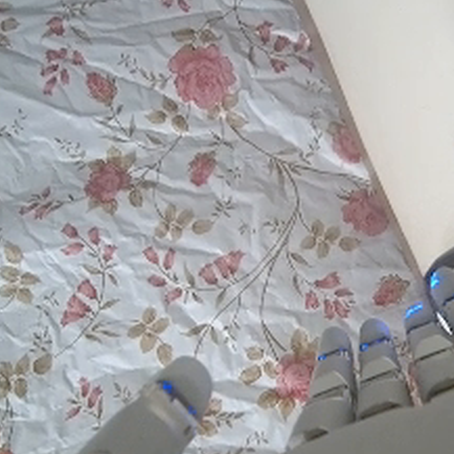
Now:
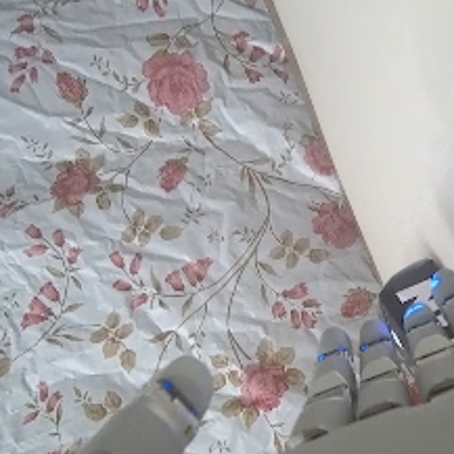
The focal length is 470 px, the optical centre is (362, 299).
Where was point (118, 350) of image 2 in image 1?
[155, 344]
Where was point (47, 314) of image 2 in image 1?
[85, 311]
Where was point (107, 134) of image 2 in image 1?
[137, 132]
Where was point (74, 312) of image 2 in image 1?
[111, 308]
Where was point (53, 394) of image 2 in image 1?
[93, 389]
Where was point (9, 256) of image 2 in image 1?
[47, 255]
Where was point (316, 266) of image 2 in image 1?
[348, 255]
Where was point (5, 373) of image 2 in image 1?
[47, 370]
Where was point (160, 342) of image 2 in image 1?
[195, 335]
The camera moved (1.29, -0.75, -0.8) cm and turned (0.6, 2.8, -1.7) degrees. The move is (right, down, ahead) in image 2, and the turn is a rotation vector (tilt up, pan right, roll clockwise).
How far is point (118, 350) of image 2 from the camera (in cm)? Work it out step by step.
In image 1: (155, 344)
Lens distortion: small
With the camera's turn undone = (155, 344) rotated by (-0.6, -2.8, 1.7) degrees = (125, 343)
Shift in x = 125 - 118 = 7 px, too small to triangulate
Depth by eye ≈ 54.9 cm
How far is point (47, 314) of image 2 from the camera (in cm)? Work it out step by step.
In image 1: (85, 311)
Lens distortion: small
With the camera's turn undone = (85, 311) rotated by (-0.6, -2.8, 1.7) degrees = (53, 308)
Shift in x = 53 - 47 = 6 px, too small to triangulate
Depth by eye ≈ 55.1 cm
